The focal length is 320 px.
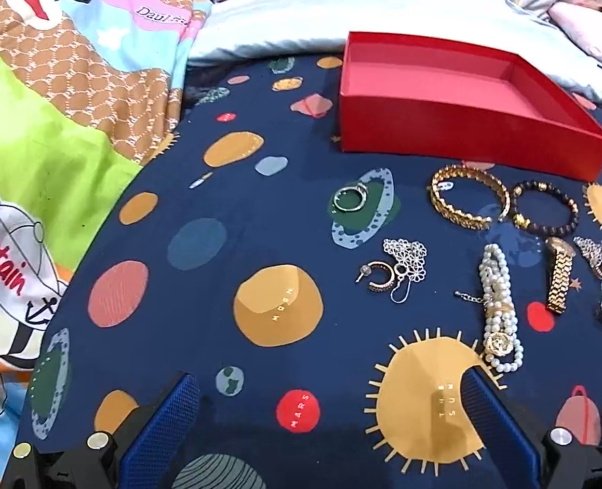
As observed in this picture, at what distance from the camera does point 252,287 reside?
0.171m

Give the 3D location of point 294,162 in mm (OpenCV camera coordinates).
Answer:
(-5, -63, 239)

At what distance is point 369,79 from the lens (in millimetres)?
337

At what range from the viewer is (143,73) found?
0.365m

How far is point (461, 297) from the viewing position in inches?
6.02

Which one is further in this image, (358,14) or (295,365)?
(358,14)

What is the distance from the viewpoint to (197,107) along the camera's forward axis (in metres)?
0.346

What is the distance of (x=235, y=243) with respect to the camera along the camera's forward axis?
193 millimetres

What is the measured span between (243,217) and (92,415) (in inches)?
6.04

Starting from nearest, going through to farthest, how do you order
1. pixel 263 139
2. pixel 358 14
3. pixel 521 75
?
pixel 263 139 < pixel 521 75 < pixel 358 14

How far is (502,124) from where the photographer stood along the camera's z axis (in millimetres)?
189

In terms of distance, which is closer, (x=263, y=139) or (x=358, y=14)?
(x=263, y=139)

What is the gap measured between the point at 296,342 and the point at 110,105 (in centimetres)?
36.2

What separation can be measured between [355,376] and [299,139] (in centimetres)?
19.6

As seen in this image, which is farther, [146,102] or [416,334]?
[146,102]

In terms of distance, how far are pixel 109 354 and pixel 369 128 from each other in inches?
8.89

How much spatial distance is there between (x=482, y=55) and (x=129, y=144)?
1.538ft

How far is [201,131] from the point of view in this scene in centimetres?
29.8

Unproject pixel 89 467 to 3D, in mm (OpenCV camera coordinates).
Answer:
(-53, 51, 50)

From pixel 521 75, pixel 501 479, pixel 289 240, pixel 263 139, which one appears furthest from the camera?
pixel 521 75

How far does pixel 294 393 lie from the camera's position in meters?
0.131

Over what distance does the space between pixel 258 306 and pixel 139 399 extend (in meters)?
0.081

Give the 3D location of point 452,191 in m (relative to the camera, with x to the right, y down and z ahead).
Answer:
(0.105, -0.039, 0.204)
